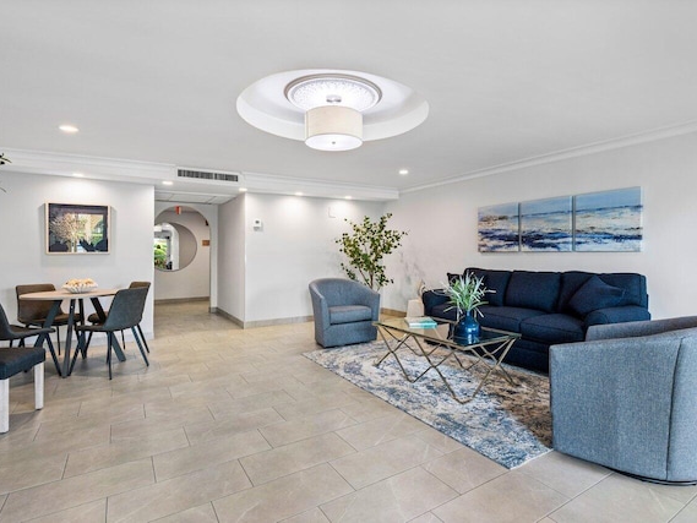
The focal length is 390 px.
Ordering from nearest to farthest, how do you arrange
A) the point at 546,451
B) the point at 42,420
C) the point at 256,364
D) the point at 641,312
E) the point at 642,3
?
1. the point at 642,3
2. the point at 546,451
3. the point at 42,420
4. the point at 641,312
5. the point at 256,364

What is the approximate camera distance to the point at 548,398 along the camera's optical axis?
3288mm

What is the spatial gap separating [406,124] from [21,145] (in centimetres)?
419

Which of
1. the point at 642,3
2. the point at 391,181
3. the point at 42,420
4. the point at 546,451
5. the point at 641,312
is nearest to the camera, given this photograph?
the point at 642,3

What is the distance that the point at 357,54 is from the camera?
2404 millimetres

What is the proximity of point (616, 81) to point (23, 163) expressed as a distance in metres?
5.99

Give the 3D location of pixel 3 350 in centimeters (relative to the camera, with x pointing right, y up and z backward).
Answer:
(-262, -68, -310)

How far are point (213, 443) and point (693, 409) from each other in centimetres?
281

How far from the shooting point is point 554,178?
15.8 ft

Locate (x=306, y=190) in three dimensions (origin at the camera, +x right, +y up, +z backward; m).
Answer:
(-0.69, 1.19, -6.59)

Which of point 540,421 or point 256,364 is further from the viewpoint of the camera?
point 256,364

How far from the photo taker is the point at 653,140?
387cm

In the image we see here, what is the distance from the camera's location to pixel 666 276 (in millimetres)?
3792

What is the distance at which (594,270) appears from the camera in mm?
4400

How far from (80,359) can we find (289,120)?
12.3 feet

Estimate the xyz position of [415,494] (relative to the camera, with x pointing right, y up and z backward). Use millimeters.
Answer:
(357, -1225, -2051)

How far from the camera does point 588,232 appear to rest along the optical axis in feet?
14.5

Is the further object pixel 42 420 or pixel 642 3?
pixel 42 420

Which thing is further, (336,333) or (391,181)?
(391,181)

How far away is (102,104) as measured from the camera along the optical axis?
129 inches

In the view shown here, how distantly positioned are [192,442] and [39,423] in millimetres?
1298

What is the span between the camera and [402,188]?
23.8 feet

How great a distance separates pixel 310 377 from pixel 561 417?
7.68 feet
